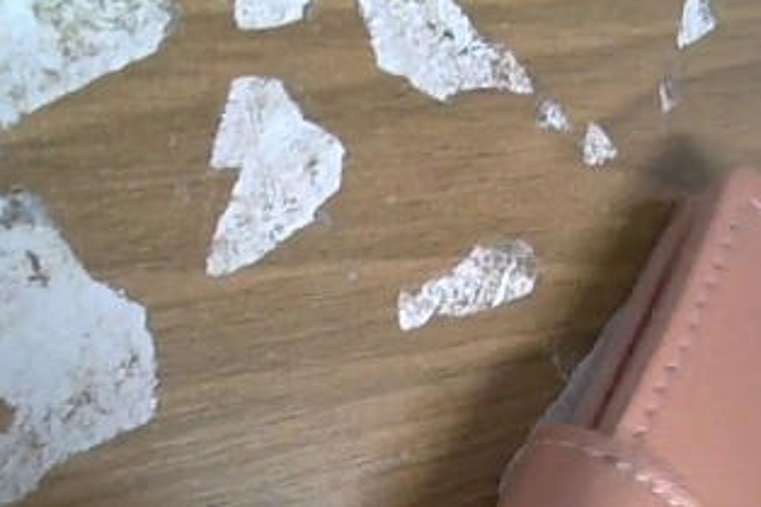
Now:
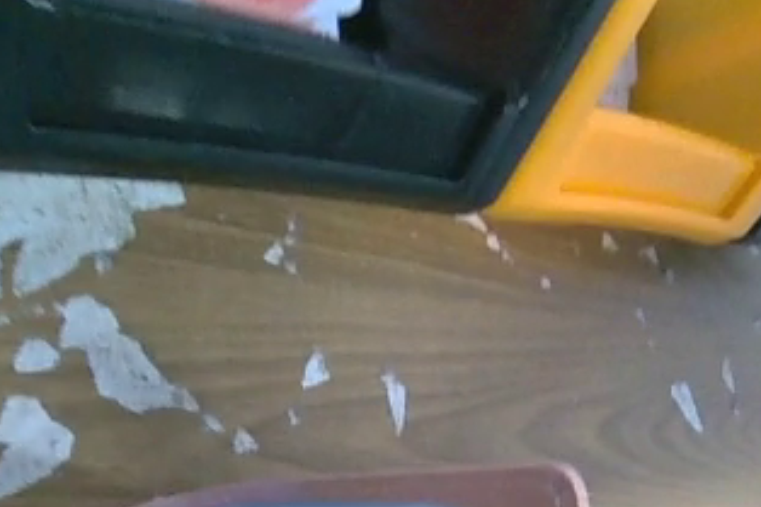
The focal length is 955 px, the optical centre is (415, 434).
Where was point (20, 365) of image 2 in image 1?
[246, 15]
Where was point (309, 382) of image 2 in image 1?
[687, 35]
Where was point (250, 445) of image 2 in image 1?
[606, 151]
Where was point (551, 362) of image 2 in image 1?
out of view
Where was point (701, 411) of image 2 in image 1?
out of view
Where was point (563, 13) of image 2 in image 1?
out of view
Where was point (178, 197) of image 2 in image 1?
out of view
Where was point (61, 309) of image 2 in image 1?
out of view
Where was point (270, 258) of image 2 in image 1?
out of view
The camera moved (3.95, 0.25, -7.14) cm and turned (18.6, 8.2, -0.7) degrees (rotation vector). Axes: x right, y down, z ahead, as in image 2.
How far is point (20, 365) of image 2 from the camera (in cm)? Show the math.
In image 1: (246, 15)
Lens distortion: small
Without the rotation = (246, 15) rotated by (-18.6, -8.2, 0.7) degrees = (123, 339)
Shift in x = 123 − 20 = 103 px
Pixels from centre = 123 − 415 = -292 px
Depth = (focal length × move right − pixels from centre × move ahead) / shift = (955 × 3.95 − (-292) × (-7.14)) / 103 = (3772.25 − 2084.88) / 103 = 1687.37 / 103 = 16.4 cm
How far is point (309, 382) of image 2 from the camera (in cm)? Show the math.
In image 1: (687, 35)
Lens distortion: small
Without the rotation = (687, 35) rotated by (-18.6, -8.2, 0.7) degrees = (531, 375)
Shift in x = 531 − 309 = 222 px
Pixels from centre = 531 − 415 = 116 px
Depth = (focal length × move right − pixels from centre × move ahead) / shift = (955 × 3.95 − 116 × (-7.14)) / 222 = (3772.25 − (-828.24)) / 222 = 4600.49 / 222 = 20.7 cm
